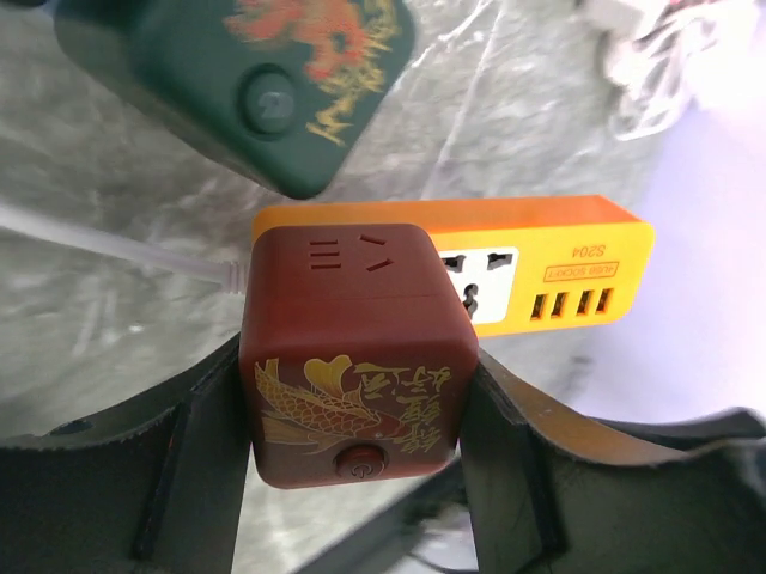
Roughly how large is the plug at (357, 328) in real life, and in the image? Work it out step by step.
Physical span ~ 7.2 cm
Endpoints: (355, 224), (362, 479)
Span in the image = sqrt((362 - 355)**2 + (479 - 224)**2) = 255 px
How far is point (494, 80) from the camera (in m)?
0.285
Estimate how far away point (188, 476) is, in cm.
8.9
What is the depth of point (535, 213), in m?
0.182
